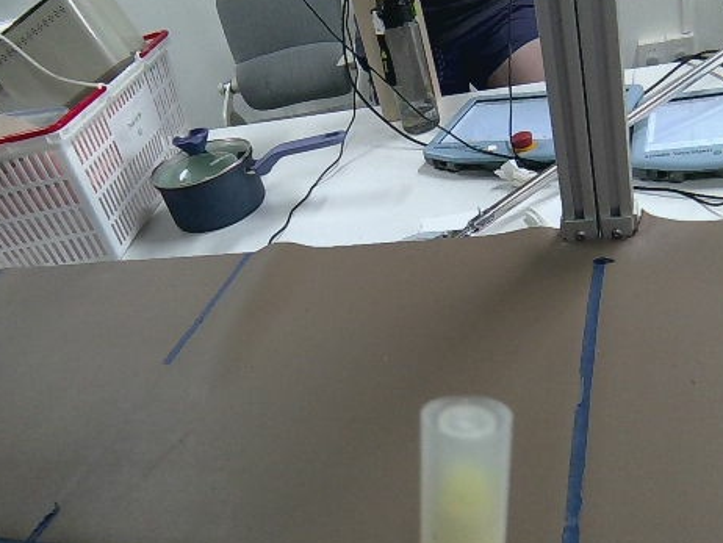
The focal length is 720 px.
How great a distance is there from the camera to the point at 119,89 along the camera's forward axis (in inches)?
47.34

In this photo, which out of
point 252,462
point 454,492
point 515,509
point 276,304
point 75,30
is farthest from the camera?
point 75,30

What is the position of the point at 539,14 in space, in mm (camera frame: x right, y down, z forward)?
(139, -200, 567)

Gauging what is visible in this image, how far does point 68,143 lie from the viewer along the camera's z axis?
105.8 centimetres

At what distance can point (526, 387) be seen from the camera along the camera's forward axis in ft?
1.770

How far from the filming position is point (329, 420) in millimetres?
572

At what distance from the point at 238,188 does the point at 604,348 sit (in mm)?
743

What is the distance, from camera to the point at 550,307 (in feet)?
2.000

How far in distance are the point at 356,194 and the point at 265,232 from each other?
0.500 feet

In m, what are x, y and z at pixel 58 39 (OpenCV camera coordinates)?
(-0.503, -0.385, 1.243)

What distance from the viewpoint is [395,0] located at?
3.892 feet

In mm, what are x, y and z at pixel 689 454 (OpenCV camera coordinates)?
(208, 116, 447)

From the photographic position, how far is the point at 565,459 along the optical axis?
473mm

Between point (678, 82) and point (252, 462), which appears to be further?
point (678, 82)

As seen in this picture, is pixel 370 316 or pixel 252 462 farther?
pixel 370 316

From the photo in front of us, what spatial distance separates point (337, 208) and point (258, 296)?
0.379 metres

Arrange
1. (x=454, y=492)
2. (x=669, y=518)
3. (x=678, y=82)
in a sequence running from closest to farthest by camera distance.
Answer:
(x=454, y=492) → (x=669, y=518) → (x=678, y=82)

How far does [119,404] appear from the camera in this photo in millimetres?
672

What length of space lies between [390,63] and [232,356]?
0.725 m

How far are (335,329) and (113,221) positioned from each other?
0.611m

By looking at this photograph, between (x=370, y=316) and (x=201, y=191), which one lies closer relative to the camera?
(x=370, y=316)

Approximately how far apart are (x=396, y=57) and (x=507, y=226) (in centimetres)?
45.0

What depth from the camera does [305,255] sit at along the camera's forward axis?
0.808 metres
